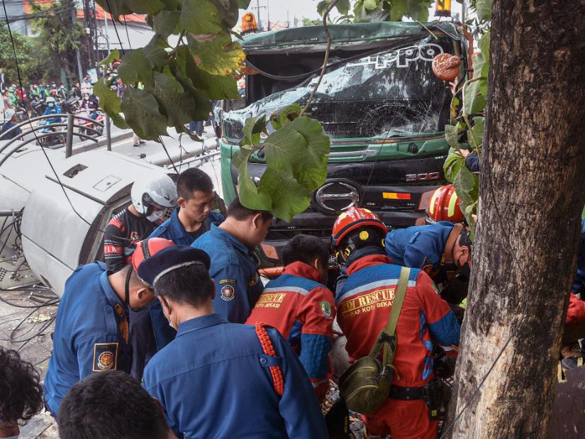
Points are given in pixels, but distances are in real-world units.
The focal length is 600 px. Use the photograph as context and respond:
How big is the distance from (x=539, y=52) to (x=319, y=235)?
428cm

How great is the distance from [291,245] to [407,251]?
0.79 m

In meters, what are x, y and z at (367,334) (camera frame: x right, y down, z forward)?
(0.35, 0.53, 2.75)

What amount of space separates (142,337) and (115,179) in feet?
8.95

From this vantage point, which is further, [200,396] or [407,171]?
[407,171]

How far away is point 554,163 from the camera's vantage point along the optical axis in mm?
1486

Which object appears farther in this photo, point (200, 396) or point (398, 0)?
point (398, 0)

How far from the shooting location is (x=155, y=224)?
4.46m

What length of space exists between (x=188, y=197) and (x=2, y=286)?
355 centimetres

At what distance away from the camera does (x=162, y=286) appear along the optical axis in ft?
7.14

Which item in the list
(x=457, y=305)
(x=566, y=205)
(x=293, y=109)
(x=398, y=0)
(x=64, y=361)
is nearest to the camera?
(x=566, y=205)

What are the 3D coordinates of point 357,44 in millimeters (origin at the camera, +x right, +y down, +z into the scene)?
(591, -1584, 5405)

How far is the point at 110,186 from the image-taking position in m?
5.30

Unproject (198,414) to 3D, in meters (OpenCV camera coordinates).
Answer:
(-0.32, 0.67, 2.08)

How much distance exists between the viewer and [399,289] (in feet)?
8.75

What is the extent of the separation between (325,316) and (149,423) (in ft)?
3.93

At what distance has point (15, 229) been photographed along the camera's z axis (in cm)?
602

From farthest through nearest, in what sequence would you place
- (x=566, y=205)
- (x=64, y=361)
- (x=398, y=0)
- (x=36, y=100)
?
(x=36, y=100) > (x=398, y=0) > (x=64, y=361) > (x=566, y=205)

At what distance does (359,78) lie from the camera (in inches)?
219

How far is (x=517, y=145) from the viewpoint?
1.52 meters

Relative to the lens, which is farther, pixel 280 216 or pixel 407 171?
pixel 407 171

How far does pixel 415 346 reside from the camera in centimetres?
266

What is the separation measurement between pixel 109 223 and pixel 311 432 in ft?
8.98
